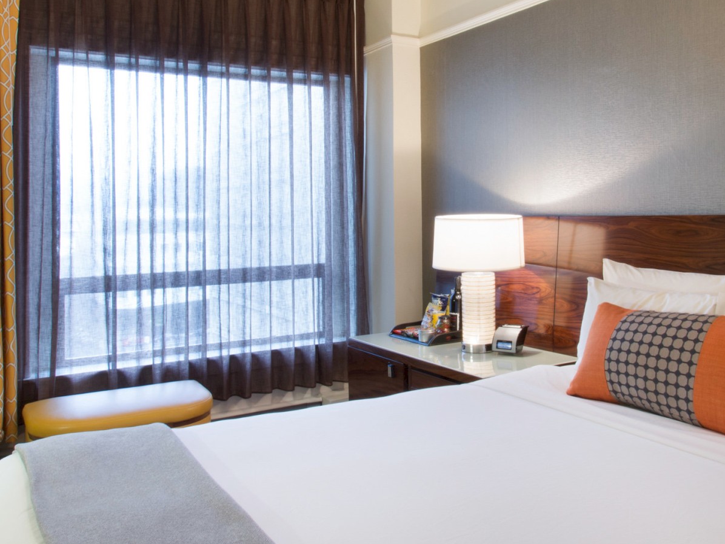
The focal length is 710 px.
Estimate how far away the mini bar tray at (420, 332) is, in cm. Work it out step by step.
Endpoints: (393, 327), (460, 340)
Real span ≈ 31.9 cm
Apparent span = √((460 − 393)² + (340 − 327)²) = 68 px
Depth = focal length × real span ÷ apparent span = 710 × 31.9 ÷ 68 = 333.1 cm
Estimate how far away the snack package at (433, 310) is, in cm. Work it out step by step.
Endpoints: (436, 293), (436, 331)
Real span ≈ 18.0 cm
Apparent span = 331 − 293 = 38 px
Depth = focal length × real span ÷ apparent span = 710 × 18.0 ÷ 38 = 336.3 cm
